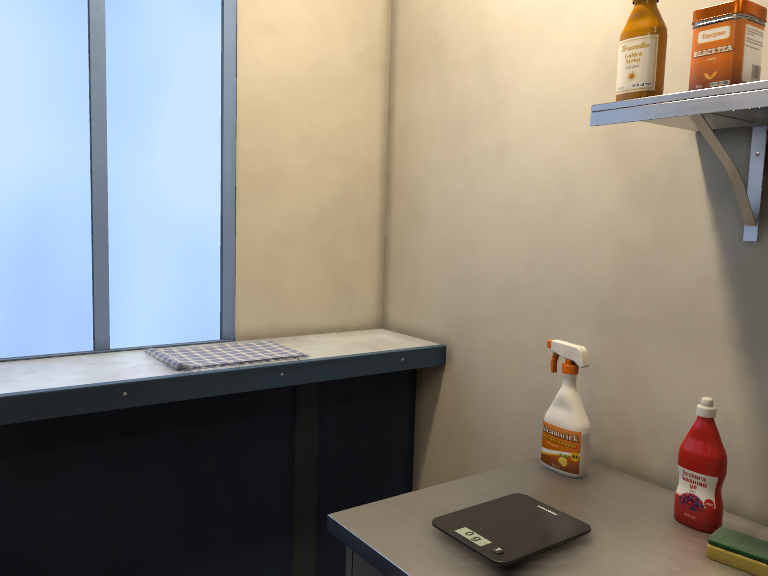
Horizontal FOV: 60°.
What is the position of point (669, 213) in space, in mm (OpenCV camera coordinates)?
(549, -143, 1277)

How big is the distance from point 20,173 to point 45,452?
0.614 m

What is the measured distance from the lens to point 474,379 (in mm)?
1741

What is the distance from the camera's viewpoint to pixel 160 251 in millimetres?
1676

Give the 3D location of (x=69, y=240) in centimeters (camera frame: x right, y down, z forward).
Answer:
(-73.4, -11.1, 155.2)

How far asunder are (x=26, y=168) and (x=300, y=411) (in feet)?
2.821

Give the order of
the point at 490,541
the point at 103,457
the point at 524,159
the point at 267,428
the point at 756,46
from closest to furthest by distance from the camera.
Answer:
the point at 756,46, the point at 490,541, the point at 103,457, the point at 524,159, the point at 267,428

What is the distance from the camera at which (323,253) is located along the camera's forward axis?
192.8 centimetres

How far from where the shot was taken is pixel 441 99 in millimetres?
1807

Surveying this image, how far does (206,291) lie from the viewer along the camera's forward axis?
5.763 ft

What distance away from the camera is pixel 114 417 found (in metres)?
1.455

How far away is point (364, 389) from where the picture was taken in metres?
1.839

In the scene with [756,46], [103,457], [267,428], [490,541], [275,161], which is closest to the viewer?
[756,46]

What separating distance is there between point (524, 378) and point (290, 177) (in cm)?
83.1

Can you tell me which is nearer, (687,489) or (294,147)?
(687,489)

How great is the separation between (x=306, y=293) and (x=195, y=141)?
51.3 cm

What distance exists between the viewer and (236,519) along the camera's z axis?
1.653 m

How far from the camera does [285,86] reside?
1.805 m

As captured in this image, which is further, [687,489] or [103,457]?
[103,457]

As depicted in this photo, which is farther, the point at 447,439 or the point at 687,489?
the point at 447,439

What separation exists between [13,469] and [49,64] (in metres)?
0.881

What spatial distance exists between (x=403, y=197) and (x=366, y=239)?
0.559ft

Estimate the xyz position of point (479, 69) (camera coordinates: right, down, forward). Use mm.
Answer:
(242, -553, 1683)
